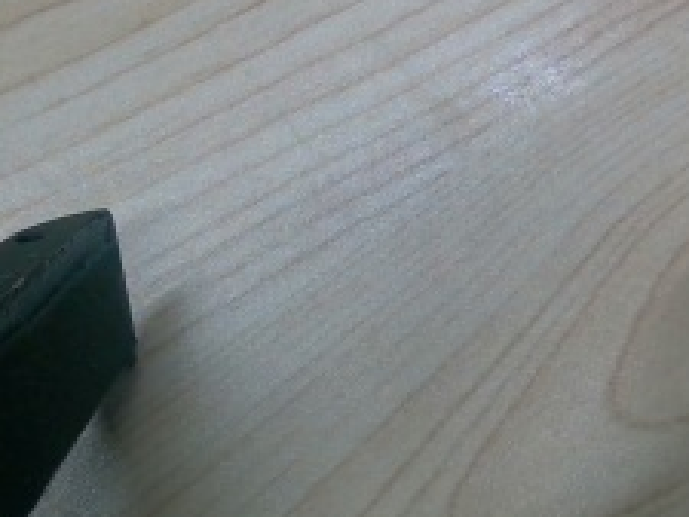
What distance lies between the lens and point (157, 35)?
4.77 inches

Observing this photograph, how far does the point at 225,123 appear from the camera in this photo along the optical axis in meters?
0.113

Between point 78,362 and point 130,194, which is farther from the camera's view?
point 130,194

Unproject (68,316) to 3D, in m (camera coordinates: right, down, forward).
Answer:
(-0.030, 0.006, 0.076)

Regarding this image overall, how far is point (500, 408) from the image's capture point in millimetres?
92

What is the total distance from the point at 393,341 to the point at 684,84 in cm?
6.7

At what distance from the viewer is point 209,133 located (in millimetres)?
113

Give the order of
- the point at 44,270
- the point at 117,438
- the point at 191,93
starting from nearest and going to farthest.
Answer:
1. the point at 44,270
2. the point at 117,438
3. the point at 191,93

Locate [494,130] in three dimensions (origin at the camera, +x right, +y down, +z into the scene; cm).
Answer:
(2.5, -2.1, 10.8)

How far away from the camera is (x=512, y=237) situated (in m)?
0.101

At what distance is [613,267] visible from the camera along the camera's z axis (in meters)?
0.097

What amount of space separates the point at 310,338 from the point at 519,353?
0.030m

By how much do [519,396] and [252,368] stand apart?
0.038 m

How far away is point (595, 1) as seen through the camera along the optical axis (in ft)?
0.380

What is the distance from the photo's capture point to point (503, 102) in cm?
11.0

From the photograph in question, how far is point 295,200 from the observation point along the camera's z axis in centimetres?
10.7

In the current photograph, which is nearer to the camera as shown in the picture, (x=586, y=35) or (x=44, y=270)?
(x=44, y=270)

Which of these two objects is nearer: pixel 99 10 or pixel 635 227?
pixel 635 227

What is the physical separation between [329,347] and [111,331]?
0.097ft

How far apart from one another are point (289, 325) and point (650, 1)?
0.283 ft

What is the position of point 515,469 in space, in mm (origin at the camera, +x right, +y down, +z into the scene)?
(23, 29, 89)

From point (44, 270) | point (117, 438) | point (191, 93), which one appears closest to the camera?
point (44, 270)

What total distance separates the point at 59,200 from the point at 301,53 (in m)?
0.047
